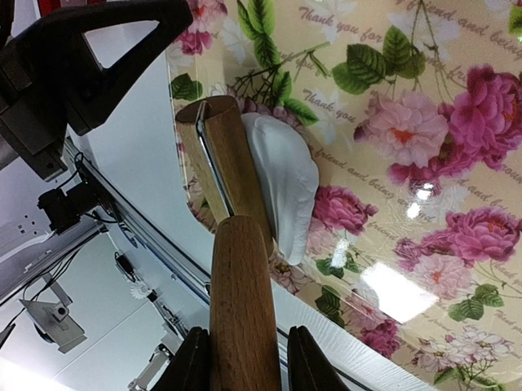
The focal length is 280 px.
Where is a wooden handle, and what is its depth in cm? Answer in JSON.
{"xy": [243, 331], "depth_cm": 9.0}
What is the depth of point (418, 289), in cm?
12.9
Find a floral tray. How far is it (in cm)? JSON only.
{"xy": [400, 91], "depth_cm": 8.7}
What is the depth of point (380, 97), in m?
0.094
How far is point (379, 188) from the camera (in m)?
0.116
